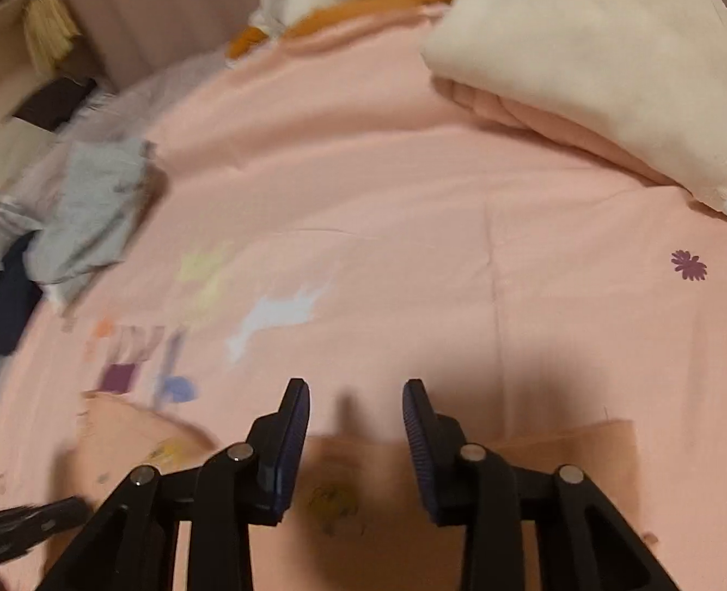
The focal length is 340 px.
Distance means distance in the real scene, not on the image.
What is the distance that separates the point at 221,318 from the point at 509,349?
0.173m

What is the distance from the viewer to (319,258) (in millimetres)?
207

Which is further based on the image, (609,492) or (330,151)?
(330,151)

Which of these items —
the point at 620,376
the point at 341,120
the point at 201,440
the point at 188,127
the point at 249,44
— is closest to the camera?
the point at 620,376

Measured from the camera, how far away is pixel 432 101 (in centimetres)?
22.6

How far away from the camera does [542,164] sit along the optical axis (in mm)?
193

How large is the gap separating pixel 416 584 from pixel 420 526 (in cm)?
2.6

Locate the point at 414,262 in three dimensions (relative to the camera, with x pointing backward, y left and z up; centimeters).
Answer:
(-18.1, -2.8, 1.8)

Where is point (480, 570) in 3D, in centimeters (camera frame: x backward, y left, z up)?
(-4.2, -2.1, -4.8)

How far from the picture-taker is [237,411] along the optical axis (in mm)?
162

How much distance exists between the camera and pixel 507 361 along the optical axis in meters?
0.133

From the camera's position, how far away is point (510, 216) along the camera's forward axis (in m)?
0.177

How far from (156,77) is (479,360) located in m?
1.186

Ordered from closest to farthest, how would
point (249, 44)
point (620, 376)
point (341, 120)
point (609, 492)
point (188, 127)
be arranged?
point (609, 492), point (620, 376), point (341, 120), point (188, 127), point (249, 44)

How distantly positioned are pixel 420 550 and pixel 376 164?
0.813 ft

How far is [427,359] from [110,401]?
240 mm

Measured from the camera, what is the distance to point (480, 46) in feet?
0.519

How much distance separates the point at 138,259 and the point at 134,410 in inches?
7.73

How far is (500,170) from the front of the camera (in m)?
0.202

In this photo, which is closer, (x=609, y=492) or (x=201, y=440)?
(x=609, y=492)

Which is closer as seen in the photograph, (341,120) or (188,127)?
(341,120)

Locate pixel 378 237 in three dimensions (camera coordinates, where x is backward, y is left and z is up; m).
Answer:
(-0.201, -0.009, 0.035)

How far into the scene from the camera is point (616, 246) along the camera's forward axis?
141 mm
